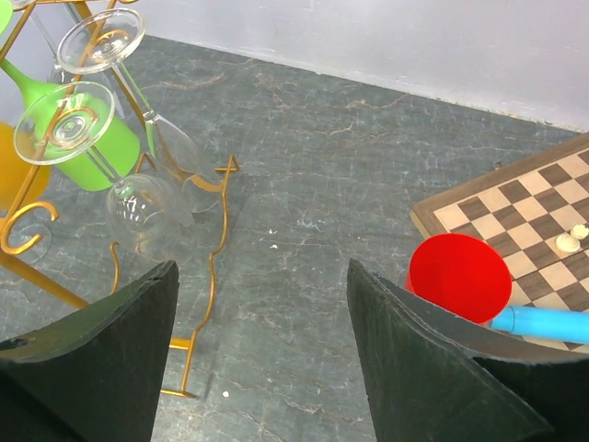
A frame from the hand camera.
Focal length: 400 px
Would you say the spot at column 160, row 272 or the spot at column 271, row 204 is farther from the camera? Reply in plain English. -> The spot at column 271, row 204.
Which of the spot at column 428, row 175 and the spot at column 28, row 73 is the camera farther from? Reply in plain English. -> I'd go with the spot at column 28, row 73.
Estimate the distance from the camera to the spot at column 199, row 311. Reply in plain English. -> The spot at column 199, row 311 sits about 52.5 centimetres away.
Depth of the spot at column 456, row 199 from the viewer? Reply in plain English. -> About 55.3 centimetres.
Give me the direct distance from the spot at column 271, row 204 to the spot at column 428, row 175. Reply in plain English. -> I'd say 23.6 centimetres.
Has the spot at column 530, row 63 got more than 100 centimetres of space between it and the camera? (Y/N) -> N.
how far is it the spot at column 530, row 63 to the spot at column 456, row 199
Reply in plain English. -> It comes to 23.4 centimetres.
